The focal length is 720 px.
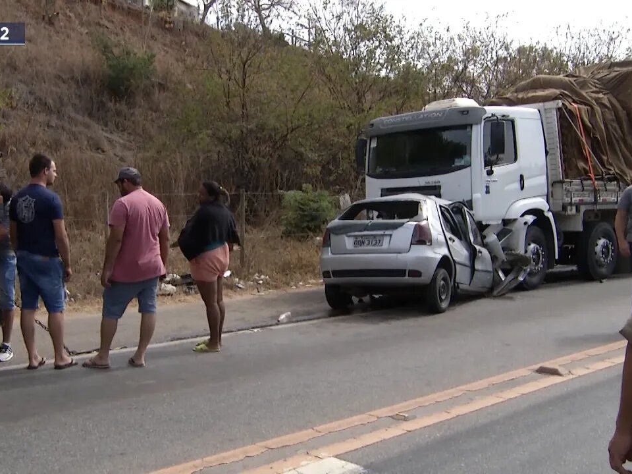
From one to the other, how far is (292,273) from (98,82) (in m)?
14.1

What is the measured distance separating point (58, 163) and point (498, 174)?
992 centimetres

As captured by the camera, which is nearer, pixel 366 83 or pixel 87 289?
pixel 87 289

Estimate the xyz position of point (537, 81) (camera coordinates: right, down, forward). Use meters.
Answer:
(4.27, -2.99, 14.06)

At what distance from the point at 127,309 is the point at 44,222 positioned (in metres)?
3.87

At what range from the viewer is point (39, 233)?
6.17 m

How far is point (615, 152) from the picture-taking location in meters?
13.8

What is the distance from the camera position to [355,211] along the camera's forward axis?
10276 mm

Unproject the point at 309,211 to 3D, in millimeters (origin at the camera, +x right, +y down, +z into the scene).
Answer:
(-154, -558, 15840)

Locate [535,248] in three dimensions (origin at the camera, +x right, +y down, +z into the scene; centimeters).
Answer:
(361, 19, 1198)

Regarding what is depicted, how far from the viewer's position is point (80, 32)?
27.6m

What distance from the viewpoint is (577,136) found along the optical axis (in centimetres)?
1296

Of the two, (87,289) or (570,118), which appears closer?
(87,289)

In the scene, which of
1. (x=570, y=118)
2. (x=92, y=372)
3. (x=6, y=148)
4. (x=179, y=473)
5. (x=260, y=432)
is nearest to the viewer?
(x=179, y=473)

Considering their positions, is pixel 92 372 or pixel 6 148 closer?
pixel 92 372

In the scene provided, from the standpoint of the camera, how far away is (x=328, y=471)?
415 centimetres

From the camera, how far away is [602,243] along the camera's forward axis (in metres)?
13.4

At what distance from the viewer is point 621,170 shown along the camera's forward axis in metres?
13.6

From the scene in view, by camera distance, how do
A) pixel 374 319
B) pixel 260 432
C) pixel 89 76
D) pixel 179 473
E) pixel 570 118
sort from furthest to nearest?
pixel 89 76, pixel 570 118, pixel 374 319, pixel 260 432, pixel 179 473

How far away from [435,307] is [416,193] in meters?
2.59

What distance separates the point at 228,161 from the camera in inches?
728

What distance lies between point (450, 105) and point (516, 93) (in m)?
2.20

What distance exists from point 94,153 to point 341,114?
264 inches
